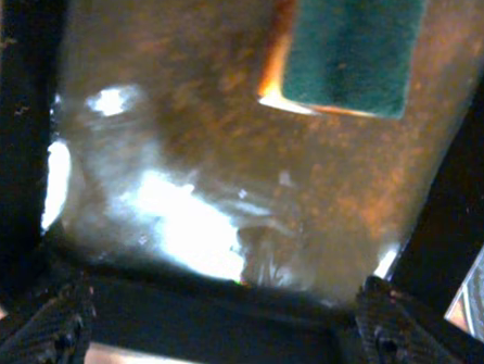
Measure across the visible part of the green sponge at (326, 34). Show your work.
Physical span ~ 4.7 cm
Endpoints: (279, 23), (413, 54)
Apparent span = sqrt((413 - 279)**2 + (54 - 23)**2) = 138 px
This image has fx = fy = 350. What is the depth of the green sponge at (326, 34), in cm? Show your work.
Depth = focal length * physical span / apparent span = 350 * 4.7 / 138 = 11.9 cm
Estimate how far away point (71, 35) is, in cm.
14.4
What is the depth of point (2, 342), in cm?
6.1
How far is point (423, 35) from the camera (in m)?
0.14
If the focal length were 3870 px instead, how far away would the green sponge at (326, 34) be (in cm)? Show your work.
Depth = focal length * physical span / apparent span = 3870 * 4.7 / 138 = 131.8 cm
